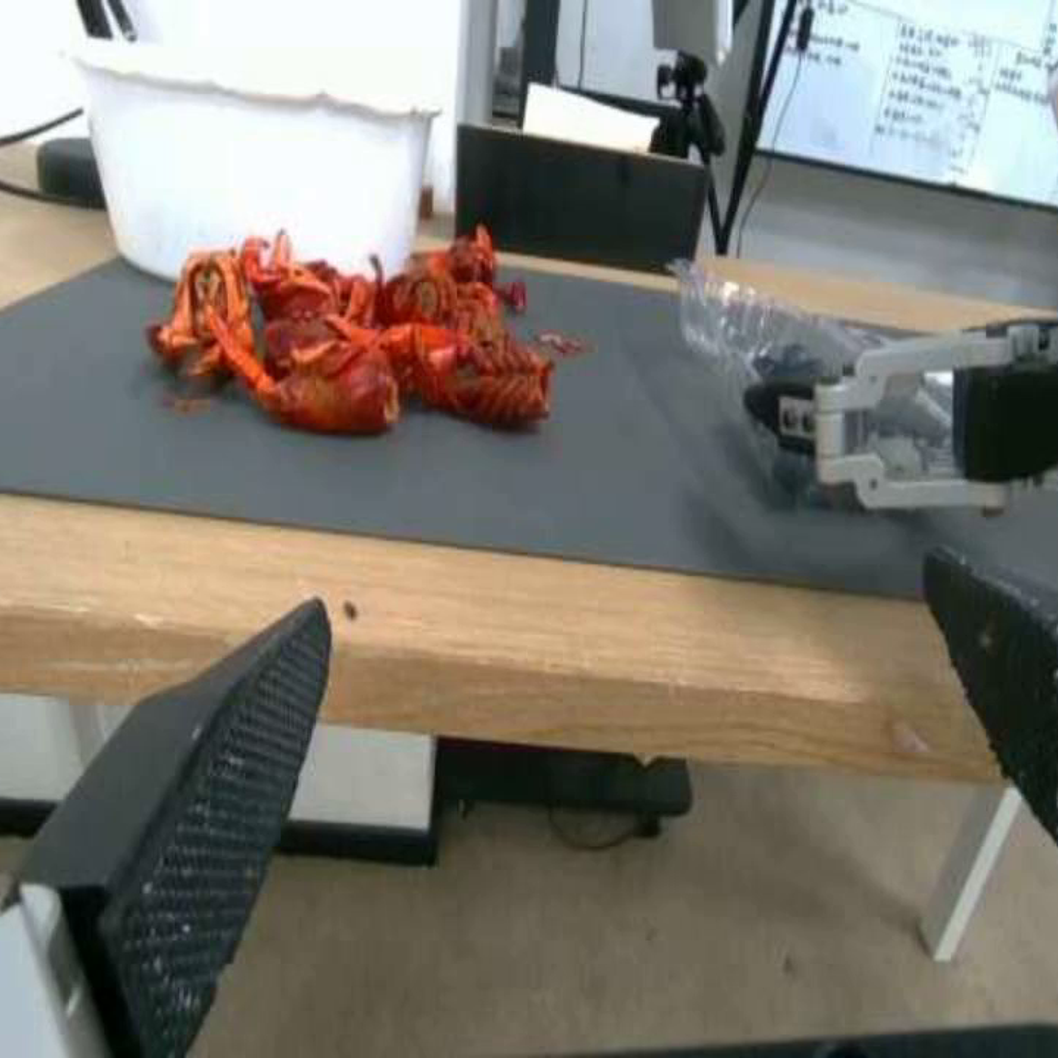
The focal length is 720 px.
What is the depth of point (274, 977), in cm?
96.5
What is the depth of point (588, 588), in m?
0.236
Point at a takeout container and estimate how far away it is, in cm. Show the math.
Pixel: (222, 144)
Opposite edges: (97, 157), (421, 171)
Apparent size = √((421 - 97)² + (171 - 157)²) = 324 px
True size ≈ 18.6 cm
Distance = focal length × true size / apparent size = 720 × 18.6 / 324 = 41.3 cm
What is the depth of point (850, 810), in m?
1.335
